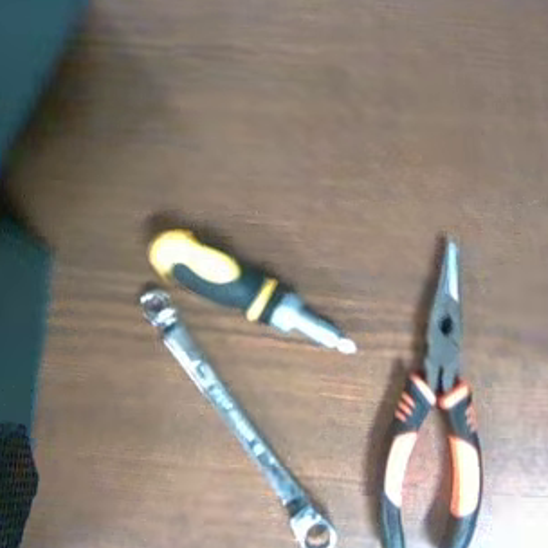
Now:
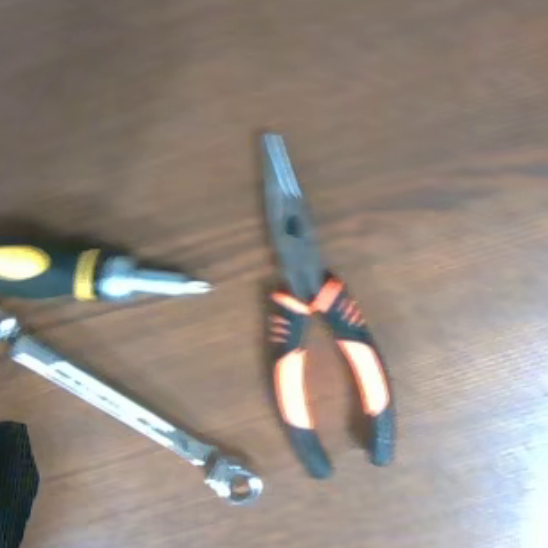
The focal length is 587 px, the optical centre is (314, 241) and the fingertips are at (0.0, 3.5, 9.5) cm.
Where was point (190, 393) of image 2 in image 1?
[299, 434]
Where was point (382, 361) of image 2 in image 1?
[481, 472]
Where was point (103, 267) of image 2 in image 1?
[277, 298]
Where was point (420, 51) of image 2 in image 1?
out of view
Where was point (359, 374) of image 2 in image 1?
[459, 475]
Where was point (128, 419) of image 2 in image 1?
[239, 435]
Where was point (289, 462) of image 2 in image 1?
[363, 531]
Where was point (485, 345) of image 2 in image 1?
out of view
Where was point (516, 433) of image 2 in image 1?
out of view
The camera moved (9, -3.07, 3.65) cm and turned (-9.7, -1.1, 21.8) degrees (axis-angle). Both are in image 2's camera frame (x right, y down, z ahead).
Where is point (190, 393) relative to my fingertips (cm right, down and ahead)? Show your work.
In image 1: (299, 434)
Lens distortion: small
Corrected for the turn = (299, 434) rotated by (9.7, 1.1, -21.8) degrees = (362, 321)
Shift in x = 362 - 190 = 172 px
Pixels from centre = 362 - 314 = 48 px
Depth = (focal length * move right - pixels from centre * move ahead) / shift = (587 * 9 - 48 * 3.65) / 172 = (5283 - 175.2) / 172 = 5107.8 / 172 = 29.7 cm
Right of the camera = (x - centre x) * depth / focal length = (190 - 314) * 29.7 / 587 = -6.3 cm
Down from the camera = (y - centre y) * depth / focal length = (393 - 241) * 29.7 / 587 = 7.7 cm
Offset = (right, down, depth) - fingertips = (-6.3, 7.7, 29.7) - (0.0, 3.5, 9.5) = (-6.3, 4.2, 20.2) cm
Would closing now pinch that exact spot? no
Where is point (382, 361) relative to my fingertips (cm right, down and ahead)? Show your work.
In image 1: (481, 472)
Lens distortion: small
Corrected for the turn = (481, 472) rotated by (9.7, 1.1, -21.8) degrees = (539, 290)
Shift in x = 539 - 382 = 157 px
Pixels from centre = 539 - 314 = 225 px
Depth = (focal length * move right - pixels from centre * move ahead) / shift = (587 * 9 - 225 * 3.65) / 157 = (5283 - 821.25) / 157 = 4461.75 / 157 = 28.4 cm
Right of the camera = (x - centre x) * depth / focal length = (382 - 314) * 28.4 / 587 = 3.3 cm
Down from the camera = (y - centre y) * depth / focal length = (361 - 241) * 28.4 / 587 = 5.8 cm
Offset = (right, down, depth) - fingertips = (3.3, 5.8, 28.4) - (0.0, 3.5, 9.5) = (3.3, 2.3, 18.9) cm
Would closing now pinch that exact spot? no
